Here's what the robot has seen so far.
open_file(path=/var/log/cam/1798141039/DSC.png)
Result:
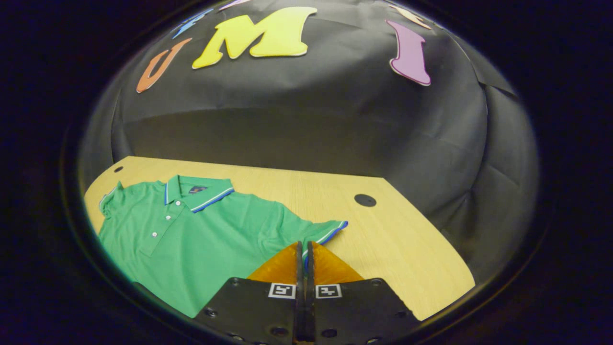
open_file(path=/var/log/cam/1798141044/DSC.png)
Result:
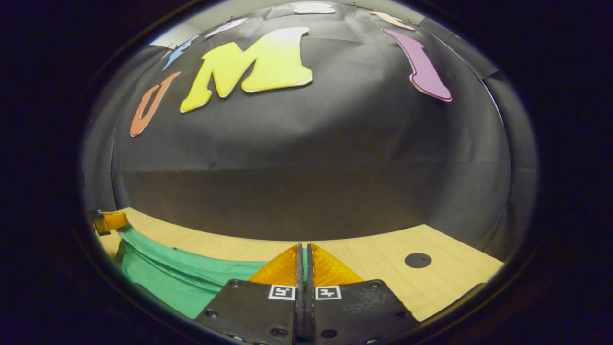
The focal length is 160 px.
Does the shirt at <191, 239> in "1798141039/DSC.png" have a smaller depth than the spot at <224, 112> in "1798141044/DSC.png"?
yep
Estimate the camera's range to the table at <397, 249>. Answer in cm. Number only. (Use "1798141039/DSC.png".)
19.6
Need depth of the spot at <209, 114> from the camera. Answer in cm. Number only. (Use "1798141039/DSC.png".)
31.6
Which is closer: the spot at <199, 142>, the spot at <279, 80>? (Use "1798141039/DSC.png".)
spot at <279, 80>
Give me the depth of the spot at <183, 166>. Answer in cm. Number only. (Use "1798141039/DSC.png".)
36.3
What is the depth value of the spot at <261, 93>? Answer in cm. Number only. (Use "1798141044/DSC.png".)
24.7
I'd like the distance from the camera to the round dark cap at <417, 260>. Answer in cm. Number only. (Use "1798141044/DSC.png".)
18.6
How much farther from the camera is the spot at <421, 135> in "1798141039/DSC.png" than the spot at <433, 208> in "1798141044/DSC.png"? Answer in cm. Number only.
7.5
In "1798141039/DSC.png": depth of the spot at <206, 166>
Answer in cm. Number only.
39.3
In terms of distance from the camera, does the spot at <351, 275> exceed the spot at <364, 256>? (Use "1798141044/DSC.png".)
nope
